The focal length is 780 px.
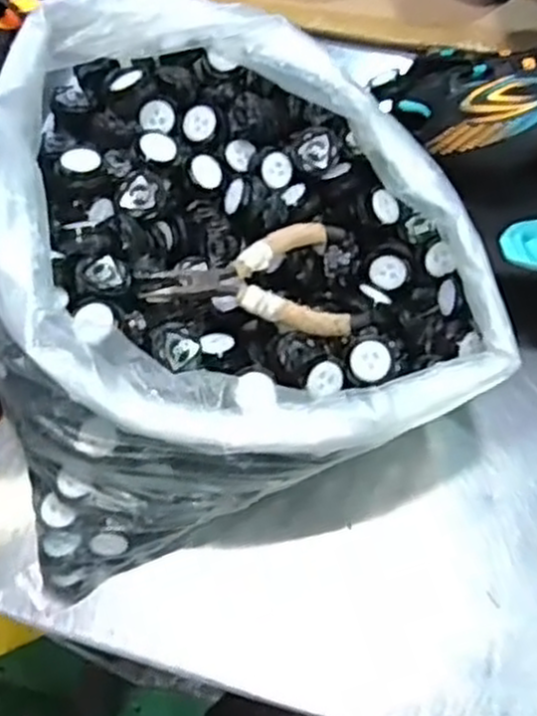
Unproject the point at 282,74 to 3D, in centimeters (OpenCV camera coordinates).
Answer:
(0.8, -16.1, 43.0)

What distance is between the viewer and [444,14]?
64.0cm

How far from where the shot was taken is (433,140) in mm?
504

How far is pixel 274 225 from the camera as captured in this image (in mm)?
440

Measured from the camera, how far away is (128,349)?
36.1 cm

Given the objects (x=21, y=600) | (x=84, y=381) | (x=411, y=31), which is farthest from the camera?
(x=411, y=31)

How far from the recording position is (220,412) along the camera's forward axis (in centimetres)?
35.3

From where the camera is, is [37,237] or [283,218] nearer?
[37,237]

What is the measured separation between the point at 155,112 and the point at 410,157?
0.149 metres

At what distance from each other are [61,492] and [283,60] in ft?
0.880

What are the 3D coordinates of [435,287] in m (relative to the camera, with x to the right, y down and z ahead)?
(0.095, -0.041, 0.447)

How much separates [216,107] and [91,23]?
0.085 meters

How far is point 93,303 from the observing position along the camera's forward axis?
1.212 ft

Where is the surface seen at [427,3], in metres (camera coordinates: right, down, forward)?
(0.136, -0.304, 0.645)

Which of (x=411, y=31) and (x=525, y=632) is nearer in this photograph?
(x=525, y=632)

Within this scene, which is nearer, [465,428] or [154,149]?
[154,149]

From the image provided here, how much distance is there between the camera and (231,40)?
1.432 ft

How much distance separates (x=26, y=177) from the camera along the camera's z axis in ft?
1.224

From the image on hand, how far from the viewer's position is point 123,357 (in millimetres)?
359

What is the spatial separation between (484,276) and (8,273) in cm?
23.5

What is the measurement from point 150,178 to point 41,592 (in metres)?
0.237

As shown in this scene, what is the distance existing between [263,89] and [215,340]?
0.161 m

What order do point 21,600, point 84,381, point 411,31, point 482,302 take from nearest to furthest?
point 84,381 → point 482,302 → point 21,600 → point 411,31
